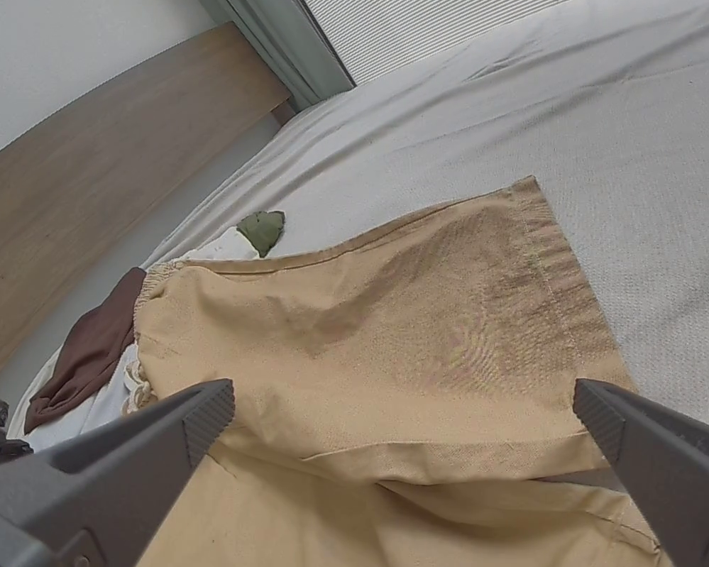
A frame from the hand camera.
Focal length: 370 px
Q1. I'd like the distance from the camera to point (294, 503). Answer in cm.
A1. Estimated at 21.7 centimetres.

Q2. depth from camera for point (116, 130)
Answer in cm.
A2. It's 92.4 centimetres away.

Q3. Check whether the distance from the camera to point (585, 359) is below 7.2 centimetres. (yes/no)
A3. No.

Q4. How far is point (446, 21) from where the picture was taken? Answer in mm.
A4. Maybe 949 millimetres.

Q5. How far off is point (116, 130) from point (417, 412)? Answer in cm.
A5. About 114.7 centimetres apart.

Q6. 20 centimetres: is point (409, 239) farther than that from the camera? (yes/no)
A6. Yes.

